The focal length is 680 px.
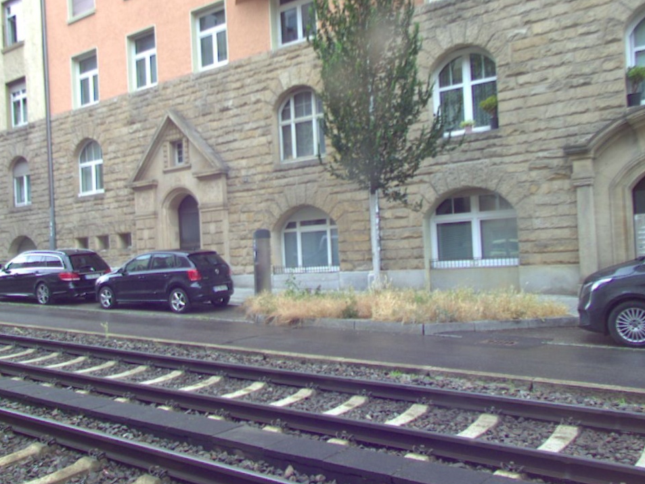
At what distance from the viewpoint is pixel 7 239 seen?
2670cm

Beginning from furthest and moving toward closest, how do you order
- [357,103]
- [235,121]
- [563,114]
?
[235,121] > [563,114] > [357,103]

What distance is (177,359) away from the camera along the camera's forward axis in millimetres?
8462

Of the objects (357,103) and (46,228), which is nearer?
(357,103)

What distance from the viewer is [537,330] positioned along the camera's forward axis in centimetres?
1193

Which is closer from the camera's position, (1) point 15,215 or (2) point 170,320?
(2) point 170,320

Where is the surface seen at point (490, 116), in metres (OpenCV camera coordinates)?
(3.87, -2.87, 16.75)

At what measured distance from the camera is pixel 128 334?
1196cm

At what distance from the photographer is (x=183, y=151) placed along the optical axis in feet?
68.9

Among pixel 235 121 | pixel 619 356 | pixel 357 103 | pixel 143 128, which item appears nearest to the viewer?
pixel 619 356

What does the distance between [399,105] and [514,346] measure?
18.1 ft

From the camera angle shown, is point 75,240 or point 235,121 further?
point 75,240

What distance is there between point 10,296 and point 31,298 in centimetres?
103

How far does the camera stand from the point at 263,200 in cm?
1947

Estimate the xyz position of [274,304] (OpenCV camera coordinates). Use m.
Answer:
(-1.00, 1.25, 13.82)

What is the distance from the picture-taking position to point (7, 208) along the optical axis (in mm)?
26636

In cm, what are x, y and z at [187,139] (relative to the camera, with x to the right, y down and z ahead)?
(-422, -312, 2068)

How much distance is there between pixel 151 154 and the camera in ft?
70.9

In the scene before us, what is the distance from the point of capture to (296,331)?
510 inches

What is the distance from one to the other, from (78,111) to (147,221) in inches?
224

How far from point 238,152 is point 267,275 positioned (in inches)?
192

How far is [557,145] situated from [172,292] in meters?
9.00

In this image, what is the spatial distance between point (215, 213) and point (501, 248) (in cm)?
823
